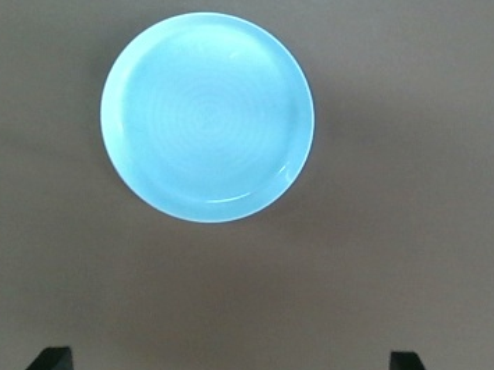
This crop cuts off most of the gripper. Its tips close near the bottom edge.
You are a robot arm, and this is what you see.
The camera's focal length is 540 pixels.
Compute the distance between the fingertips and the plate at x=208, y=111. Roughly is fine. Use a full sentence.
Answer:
The straight-line distance between the gripper tips and the plate is 337 mm.
